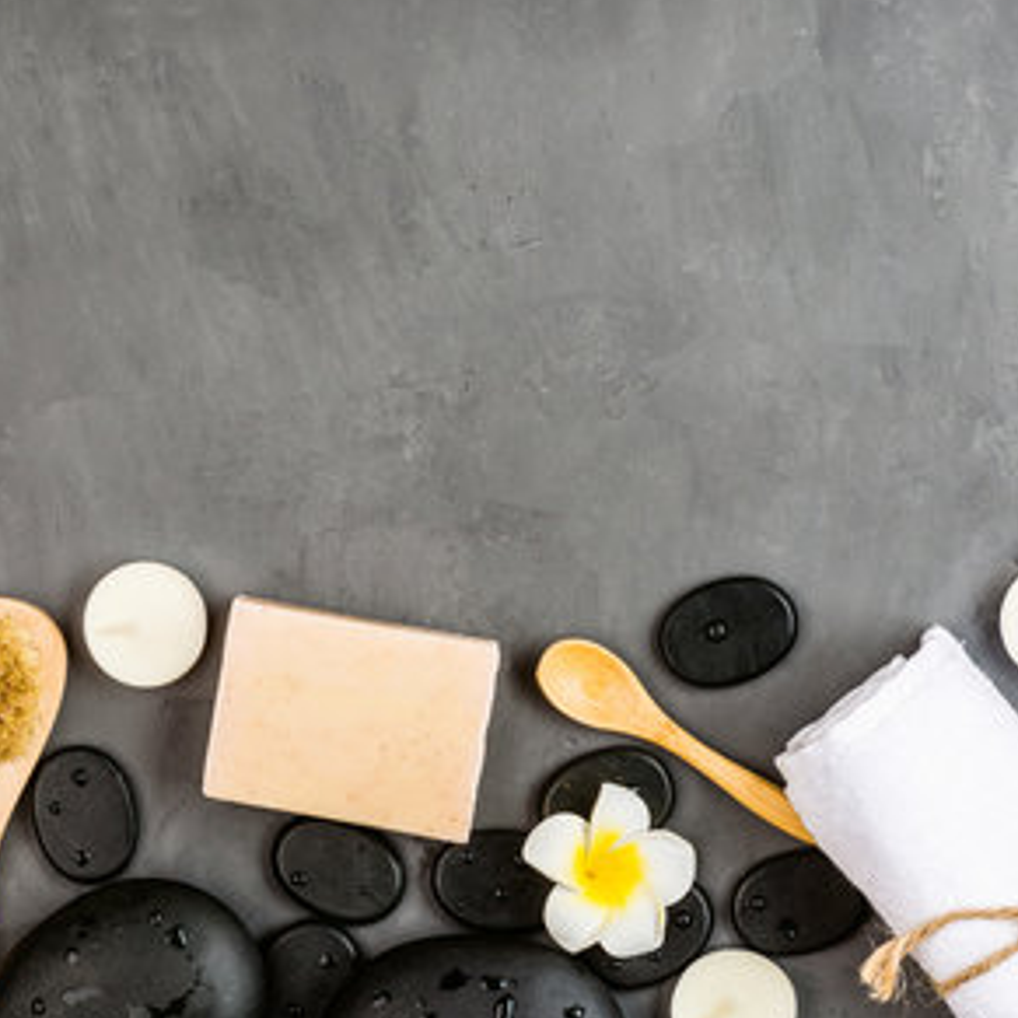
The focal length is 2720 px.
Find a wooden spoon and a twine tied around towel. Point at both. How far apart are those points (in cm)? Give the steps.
Wooden spoon: pixel (641, 718), depth ≈ 85.8 cm
Twine tied around towel: pixel (1012, 914), depth ≈ 81.7 cm
Gap across the image ≈ 12.3 cm
Depth gap = 85.8 − 81.7 = 4.1 cm
Distance = √(gap across the image² + depth gap²) = √(12.3² + 4.1²) = 13.0 cm
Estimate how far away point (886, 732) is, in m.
0.820
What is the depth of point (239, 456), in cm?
86.8
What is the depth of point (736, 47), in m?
0.862
